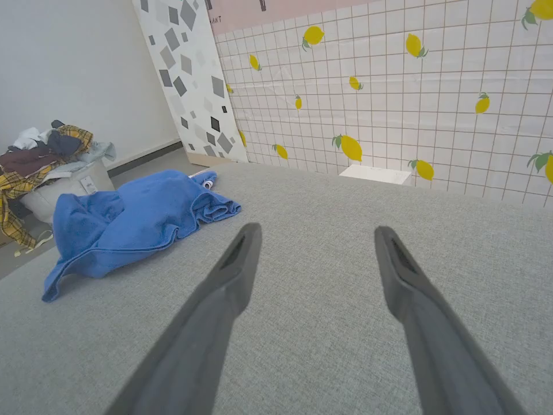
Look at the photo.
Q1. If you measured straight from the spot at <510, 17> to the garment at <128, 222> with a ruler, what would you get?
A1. About 31.8 inches, straight-line.

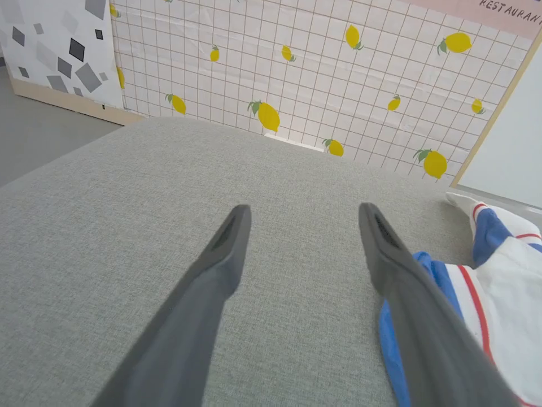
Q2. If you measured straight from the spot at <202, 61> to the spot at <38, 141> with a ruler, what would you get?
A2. About 25.4 inches, straight-line.

